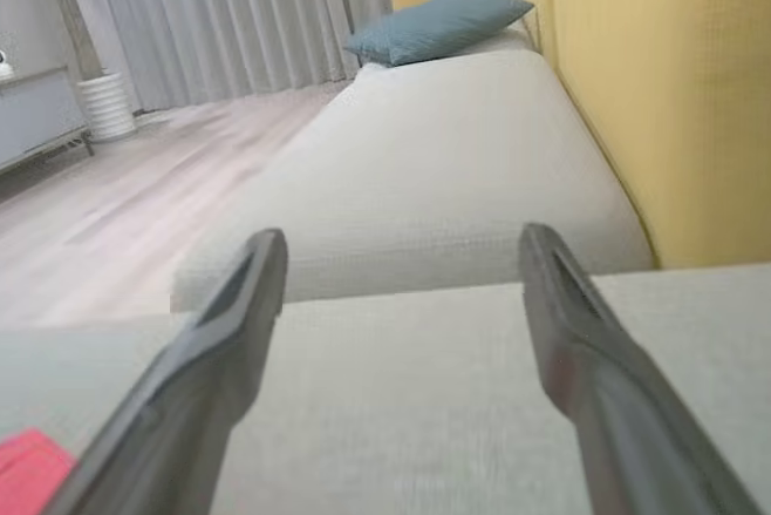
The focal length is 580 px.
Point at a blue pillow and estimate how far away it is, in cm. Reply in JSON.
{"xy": [438, 27], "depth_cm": 166.5}
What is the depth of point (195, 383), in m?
0.08
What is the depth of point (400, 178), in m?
0.73
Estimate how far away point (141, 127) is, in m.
3.61
